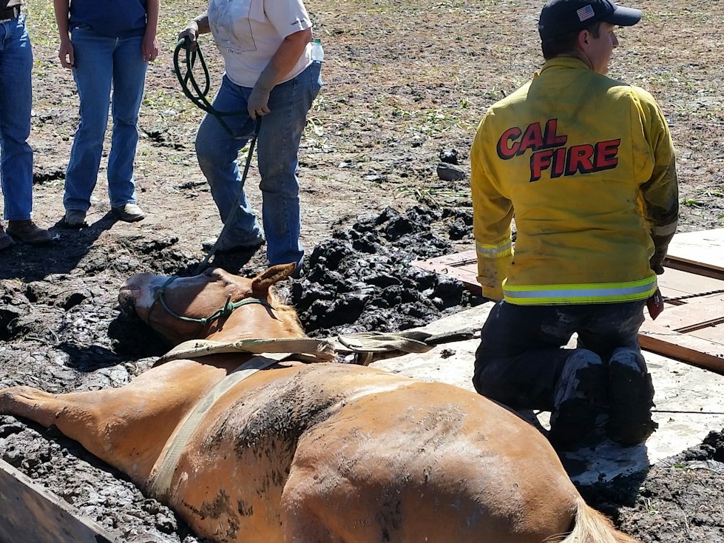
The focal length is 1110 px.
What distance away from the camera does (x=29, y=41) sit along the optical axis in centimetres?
685

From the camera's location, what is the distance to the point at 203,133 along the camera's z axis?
6.61 m

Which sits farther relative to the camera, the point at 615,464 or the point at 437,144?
the point at 437,144

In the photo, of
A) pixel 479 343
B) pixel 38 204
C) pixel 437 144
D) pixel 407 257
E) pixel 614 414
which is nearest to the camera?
pixel 614 414

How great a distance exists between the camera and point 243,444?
12.4ft

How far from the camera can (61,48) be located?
7196 millimetres

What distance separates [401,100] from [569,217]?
7.31 m

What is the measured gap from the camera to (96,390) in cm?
483

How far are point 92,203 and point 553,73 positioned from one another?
15.0ft

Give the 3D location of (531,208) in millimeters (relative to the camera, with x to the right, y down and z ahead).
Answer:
(662, -243, 4410)

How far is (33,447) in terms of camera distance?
435 centimetres

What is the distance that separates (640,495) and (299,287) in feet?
8.65

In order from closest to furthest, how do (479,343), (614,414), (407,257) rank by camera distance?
(614,414) → (479,343) → (407,257)

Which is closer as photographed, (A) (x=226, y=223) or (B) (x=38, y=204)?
(A) (x=226, y=223)

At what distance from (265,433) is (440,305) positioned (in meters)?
2.43

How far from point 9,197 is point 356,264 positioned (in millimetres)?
2373

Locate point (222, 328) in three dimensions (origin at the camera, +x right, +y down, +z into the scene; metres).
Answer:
(-0.63, 0.26, 4.98)

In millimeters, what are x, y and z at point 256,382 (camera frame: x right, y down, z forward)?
(-396, 416, 4106)

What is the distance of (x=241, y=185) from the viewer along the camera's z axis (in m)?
6.73

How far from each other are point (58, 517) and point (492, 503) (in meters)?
1.18

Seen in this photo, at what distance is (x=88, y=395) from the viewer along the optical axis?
4.45m

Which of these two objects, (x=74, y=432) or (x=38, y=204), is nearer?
(x=74, y=432)

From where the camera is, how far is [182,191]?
8.36 meters
